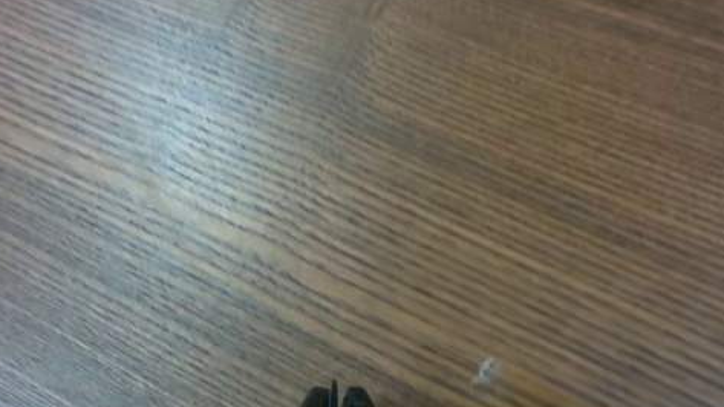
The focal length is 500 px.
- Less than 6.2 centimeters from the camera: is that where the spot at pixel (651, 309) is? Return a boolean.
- False
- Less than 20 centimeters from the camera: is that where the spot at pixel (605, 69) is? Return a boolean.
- True
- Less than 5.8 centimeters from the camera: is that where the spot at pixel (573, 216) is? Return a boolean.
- False
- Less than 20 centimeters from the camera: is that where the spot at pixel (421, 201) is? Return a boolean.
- True
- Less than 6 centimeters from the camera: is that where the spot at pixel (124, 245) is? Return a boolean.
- False
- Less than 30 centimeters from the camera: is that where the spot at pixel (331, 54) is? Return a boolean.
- True
